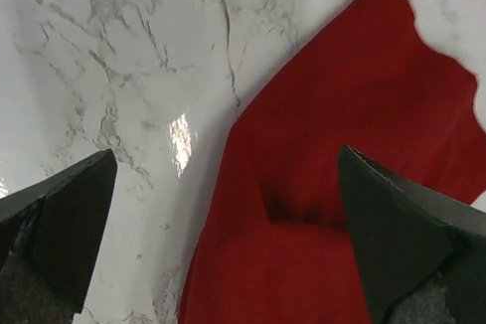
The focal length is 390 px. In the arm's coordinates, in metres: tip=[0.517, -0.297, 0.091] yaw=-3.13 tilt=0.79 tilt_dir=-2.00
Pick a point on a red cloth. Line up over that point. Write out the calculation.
Red cloth: at (274, 279)
Where the gripper would land: (174, 119)
Error right in the image ~ 0.044 m
Error up in the image ~ -0.089 m
Image right, in the arm's axes = (cos(yaw), sin(yaw)) = (cos(-3.13), sin(-3.13)) = (-1.000, -0.012)
Image up, in the arm's axes = (-sin(yaw), cos(yaw)) = (0.012, -1.000)
Move = error right * image right + error up * image up = 0.044 * (-1.000, -0.012) + (-0.089) * (0.012, -1.000) = (-0.045, 0.088) m
New position = tip + move = (0.517, -0.297) + (-0.045, 0.088) = (0.472, -0.209) m
Distance to move = sqrt((-0.045)**2 + 0.088**2) = 0.099 m
Lined up to begin with (within 0.02 m)? 0.099 >= 0.02, so no
